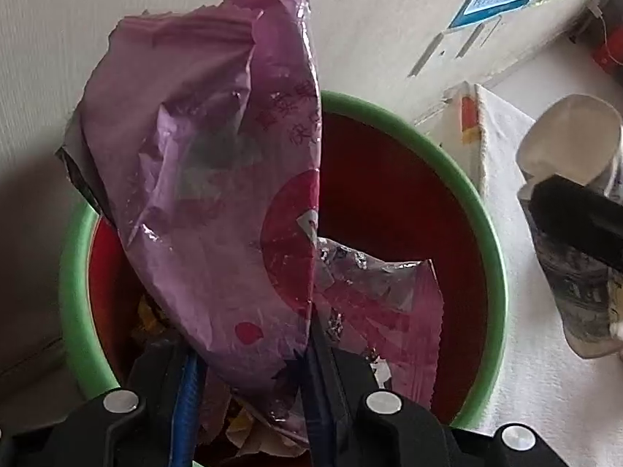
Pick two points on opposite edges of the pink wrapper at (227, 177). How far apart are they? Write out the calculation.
Actual span: about 5.3 cm
Opposite edges: (73, 173), (318, 180)
Span in the image = sqrt((318 - 73)^2 + (180 - 173)^2) = 245 px
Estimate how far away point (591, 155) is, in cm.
11.0
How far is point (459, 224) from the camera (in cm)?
26.2
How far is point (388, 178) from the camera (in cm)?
29.4
